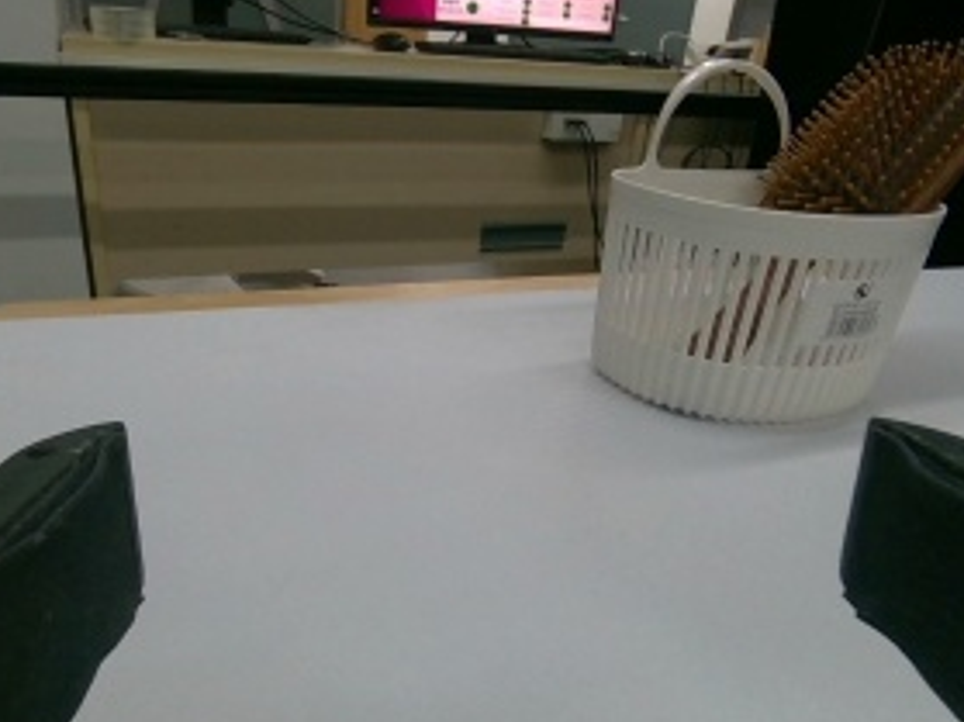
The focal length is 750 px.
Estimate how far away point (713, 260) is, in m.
0.327
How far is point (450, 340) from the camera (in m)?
0.435
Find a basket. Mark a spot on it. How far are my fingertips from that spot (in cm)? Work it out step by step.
Where the fingertips would meet: pixel (472, 454), depth ≈ 11.4 cm
Basket: pixel (751, 295), depth ≈ 32.5 cm
Ahead = object depth − fingertip depth = 32.5 − 11.4 = 21.1 cm
Right of the fingertips ≈ 13.9 cm
Down from the fingertips ≈ -5.5 cm
Straight-line distance = √(ahead² + right² + down²) = √(21.1² + 13.9² + (-5.5)²) = 25.9 cm
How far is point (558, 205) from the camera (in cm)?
169.5
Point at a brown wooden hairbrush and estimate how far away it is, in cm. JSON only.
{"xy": [882, 150], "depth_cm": 36.7}
